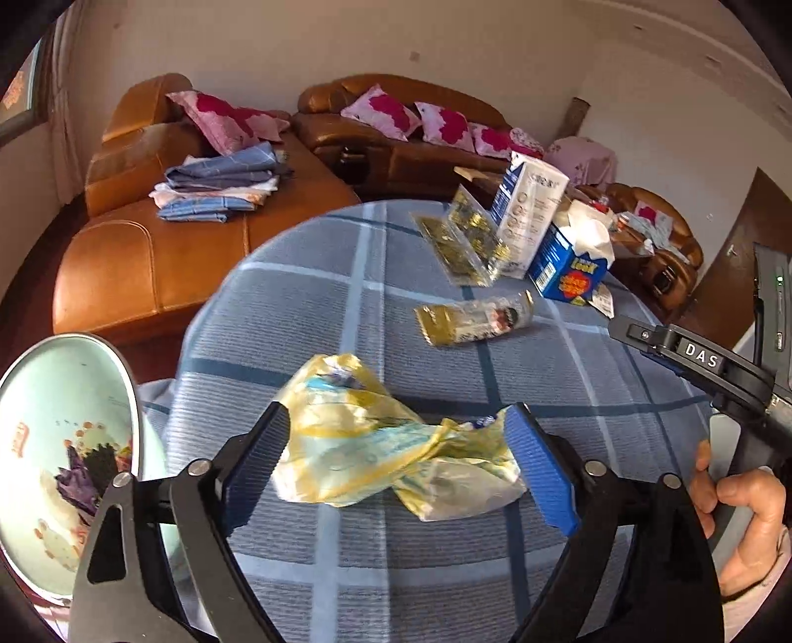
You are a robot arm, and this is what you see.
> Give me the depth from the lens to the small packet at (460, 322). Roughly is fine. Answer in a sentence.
The estimated depth of the small packet at (460, 322) from the camera is 0.23 m.
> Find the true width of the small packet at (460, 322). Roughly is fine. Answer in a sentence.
To grasp the small packet at (460, 322), the gripper must open about 0.03 m.
